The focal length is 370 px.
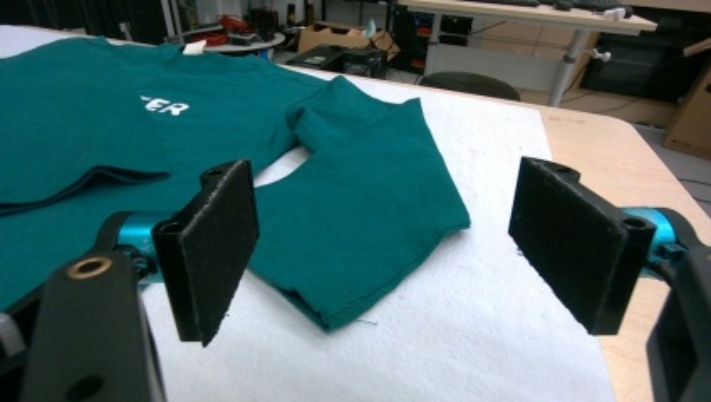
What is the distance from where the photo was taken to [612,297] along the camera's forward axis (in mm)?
77

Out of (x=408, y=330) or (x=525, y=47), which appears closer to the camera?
(x=408, y=330)

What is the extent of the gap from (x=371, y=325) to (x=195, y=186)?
0.462 feet

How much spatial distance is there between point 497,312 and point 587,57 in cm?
210.1

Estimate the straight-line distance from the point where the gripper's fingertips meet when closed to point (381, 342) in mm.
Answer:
59

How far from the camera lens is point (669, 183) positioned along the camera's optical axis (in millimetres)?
279

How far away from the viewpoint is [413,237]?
19.6 cm

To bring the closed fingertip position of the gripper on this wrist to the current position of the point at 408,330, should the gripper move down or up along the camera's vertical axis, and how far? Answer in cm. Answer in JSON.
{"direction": "down", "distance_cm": 4.5}

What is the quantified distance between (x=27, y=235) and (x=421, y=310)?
0.646 feet

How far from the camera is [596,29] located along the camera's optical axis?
3.554 ft

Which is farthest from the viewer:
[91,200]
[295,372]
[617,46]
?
[617,46]

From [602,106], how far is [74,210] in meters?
2.268

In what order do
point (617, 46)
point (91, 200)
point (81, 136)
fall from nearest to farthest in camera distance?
1. point (91, 200)
2. point (81, 136)
3. point (617, 46)

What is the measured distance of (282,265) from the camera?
0.175m

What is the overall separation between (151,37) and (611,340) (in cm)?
209.0

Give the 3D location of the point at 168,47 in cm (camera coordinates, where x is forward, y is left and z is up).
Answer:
(44.8, 23.0, 19.1)

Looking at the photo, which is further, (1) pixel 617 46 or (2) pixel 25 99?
(1) pixel 617 46

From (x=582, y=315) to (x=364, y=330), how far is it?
3.40 inches

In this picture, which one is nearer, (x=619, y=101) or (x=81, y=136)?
(x=81, y=136)

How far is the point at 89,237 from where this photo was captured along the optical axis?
7.22 inches

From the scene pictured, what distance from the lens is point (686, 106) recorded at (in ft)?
5.197

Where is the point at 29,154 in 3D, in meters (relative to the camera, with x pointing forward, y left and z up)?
(0.237, 0.213, 0.031)

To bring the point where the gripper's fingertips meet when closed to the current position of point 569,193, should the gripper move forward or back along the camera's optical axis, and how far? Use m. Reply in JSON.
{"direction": "back", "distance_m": 0.026}

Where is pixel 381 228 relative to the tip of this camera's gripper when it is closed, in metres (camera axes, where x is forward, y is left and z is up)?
(0.091, -0.006, -0.007)

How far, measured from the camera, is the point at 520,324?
0.156m

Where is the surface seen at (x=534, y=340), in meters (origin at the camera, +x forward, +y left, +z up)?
(0.150, -0.075, -0.058)

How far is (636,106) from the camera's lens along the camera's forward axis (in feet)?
6.028
